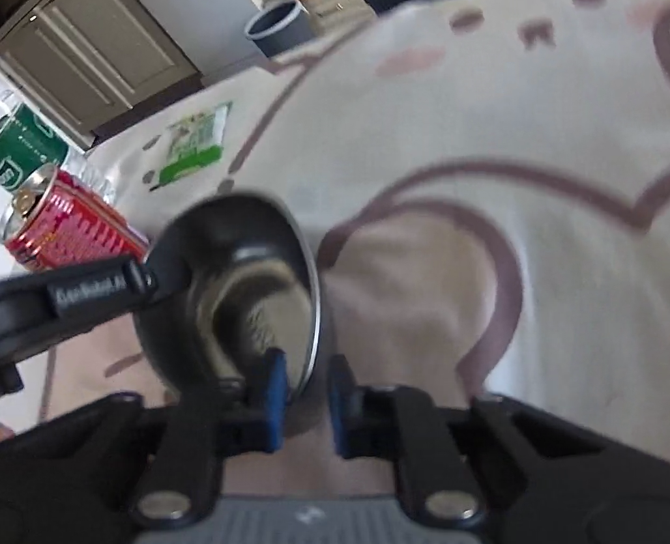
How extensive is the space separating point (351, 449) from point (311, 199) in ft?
0.624

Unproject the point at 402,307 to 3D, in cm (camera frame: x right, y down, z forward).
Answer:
(2.9, 1.5, 20.6)

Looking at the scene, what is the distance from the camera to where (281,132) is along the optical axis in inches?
12.47

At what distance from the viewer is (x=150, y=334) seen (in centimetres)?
20.9

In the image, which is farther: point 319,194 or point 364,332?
point 319,194

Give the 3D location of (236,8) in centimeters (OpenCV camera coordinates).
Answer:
(-40.0, -109.9, 178.5)

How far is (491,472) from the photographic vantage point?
7.3 centimetres

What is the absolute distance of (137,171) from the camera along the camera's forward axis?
388mm

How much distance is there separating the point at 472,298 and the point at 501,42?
17.5cm

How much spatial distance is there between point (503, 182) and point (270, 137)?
0.551 ft

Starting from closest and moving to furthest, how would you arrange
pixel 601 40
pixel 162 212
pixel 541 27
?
pixel 601 40, pixel 541 27, pixel 162 212

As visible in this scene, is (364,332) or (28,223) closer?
(364,332)

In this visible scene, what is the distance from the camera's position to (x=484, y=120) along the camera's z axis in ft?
0.784

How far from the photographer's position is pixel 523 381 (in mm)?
166

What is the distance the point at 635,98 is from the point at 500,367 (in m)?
0.155

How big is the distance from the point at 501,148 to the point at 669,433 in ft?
0.503

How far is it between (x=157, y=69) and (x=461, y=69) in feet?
7.354

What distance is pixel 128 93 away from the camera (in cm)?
223.0

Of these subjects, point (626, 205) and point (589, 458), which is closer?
point (589, 458)

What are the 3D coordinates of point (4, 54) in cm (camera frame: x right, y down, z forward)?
(-174.6, -115.0, 194.1)

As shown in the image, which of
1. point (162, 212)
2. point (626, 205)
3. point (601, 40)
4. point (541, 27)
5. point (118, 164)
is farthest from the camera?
point (118, 164)

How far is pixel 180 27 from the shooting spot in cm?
186.6

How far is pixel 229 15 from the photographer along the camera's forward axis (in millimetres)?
1813
